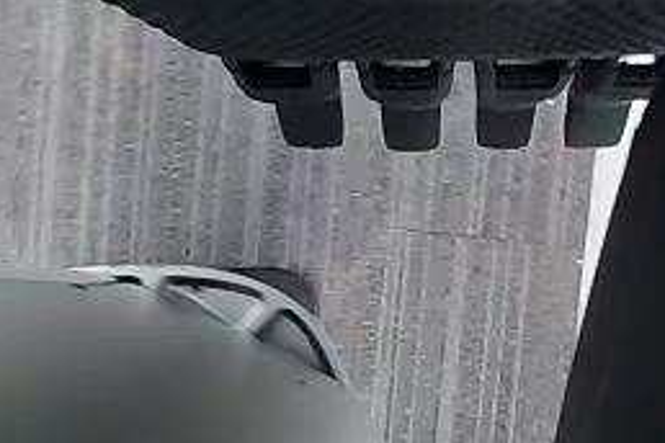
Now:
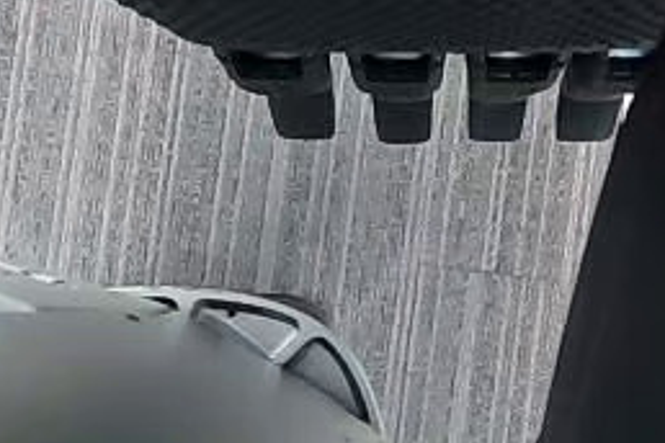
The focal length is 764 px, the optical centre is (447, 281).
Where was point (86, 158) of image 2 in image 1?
[60, 135]
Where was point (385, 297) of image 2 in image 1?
[372, 266]
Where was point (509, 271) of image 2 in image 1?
[495, 235]
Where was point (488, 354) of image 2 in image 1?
[476, 317]
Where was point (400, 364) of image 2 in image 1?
[390, 331]
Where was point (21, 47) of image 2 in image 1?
out of view
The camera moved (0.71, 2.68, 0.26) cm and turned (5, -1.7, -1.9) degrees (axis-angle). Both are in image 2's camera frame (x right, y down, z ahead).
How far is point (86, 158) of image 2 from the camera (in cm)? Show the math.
Same point in image 1: (60, 135)
Lens distortion: small
With the camera's turn undone = (60, 135) rotated by (-5, 1.7, 1.9) degrees = (97, 193)
Parallax in y = 193 - 158 = 35 px
Pixels from centre = 193 - 281 = -88 px
Depth = (focal length * move down - pixels from centre * move ahead) / parallax = (764 * 2.68 - (-88) * 0.26) / 35 = (2047.52 - (-22.88)) / 35 = 2070.4 / 35 = 59.2 cm
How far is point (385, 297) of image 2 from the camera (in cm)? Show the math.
Same point in image 1: (372, 266)
Lens distortion: small
With the camera's turn undone = (372, 266) rotated by (-5, 1.7, 1.9) degrees = (394, 331)
Parallax in y = 331 - 297 = 34 px
Pixels from centre = 331 - 281 = 50 px
Depth = (focal length * move down - pixels from centre * move ahead) / parallax = (764 * 2.68 - 50 * 0.26) / 34 = (2047.52 - 13) / 34 = 2034.52 / 34 = 59.8 cm
